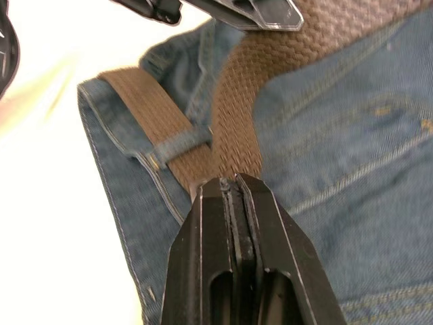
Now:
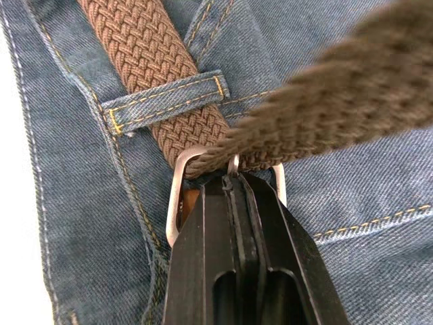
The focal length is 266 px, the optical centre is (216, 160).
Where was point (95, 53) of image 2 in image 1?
[138, 136]
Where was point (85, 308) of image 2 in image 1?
[156, 278]
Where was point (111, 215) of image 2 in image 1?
[162, 226]
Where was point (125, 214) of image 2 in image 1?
[171, 222]
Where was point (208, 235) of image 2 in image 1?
on the gripper
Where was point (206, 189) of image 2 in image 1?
on the gripper
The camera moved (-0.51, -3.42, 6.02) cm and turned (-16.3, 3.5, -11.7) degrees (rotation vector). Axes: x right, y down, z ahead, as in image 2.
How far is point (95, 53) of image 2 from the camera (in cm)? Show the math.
Same point in image 1: (138, 136)
Lens distortion: small
Without the rotation = (138, 136) rotated by (16.3, -3.5, 11.7) degrees = (128, 35)
Shift in x = 128 - 95 = 33 px
Pixels from centre = 128 - 216 = -88 px
Depth = (focal length * move right - pixels from centre * move ahead) / shift = (266 * (-0.51) - (-88) * 6.02) / 33 = (-135.66 - (-529.76)) / 33 = 394.1 / 33 = 11.9 cm
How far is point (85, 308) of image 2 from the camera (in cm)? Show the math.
Same point in image 1: (156, 278)
Lens distortion: small
Without the rotation = (156, 278) rotated by (16.3, -3.5, 11.7) degrees = (130, 182)
Shift in y = 182 - 308 = -126 px
Pixels from centre = 182 - 160 = 22 px
Depth = (focal length * move down - pixels from centre * move ahead) / shift = (266 * (-3.42) - 22 * 6.02) / (-126) = (-909.72 - 132.44) / (-126) = -1042.16 / (-126) = 8.3 cm
